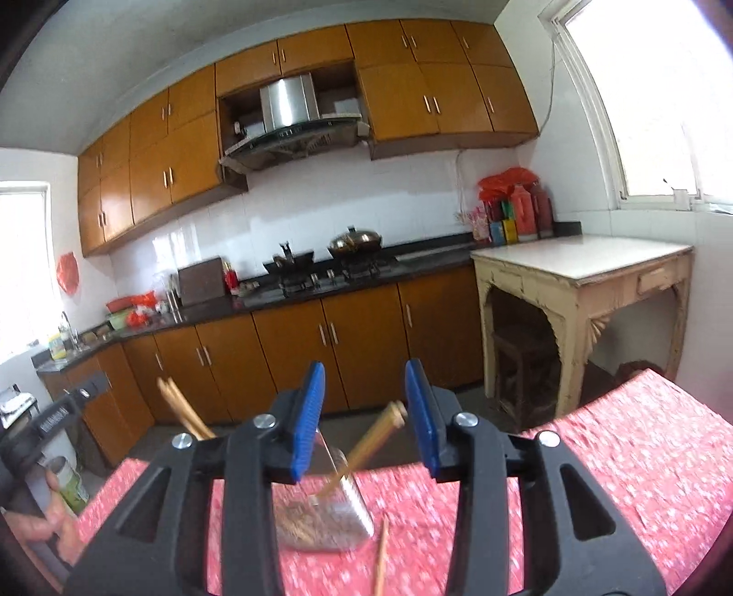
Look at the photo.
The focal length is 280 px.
closer to viewer the point at (571,343) vs the point at (350,363)	point at (571,343)
closer to viewer the point at (220,308) vs the point at (286,164)	point at (220,308)
closer to viewer the point at (351,161) vs the point at (294,122)	point at (294,122)
the point at (549,462) z-depth (meters)	0.05
3D distance between the point at (571,343) and the point at (351,161) (meters)	1.59
distance between the point at (286,164) and the point at (350,363) (meters)	1.30
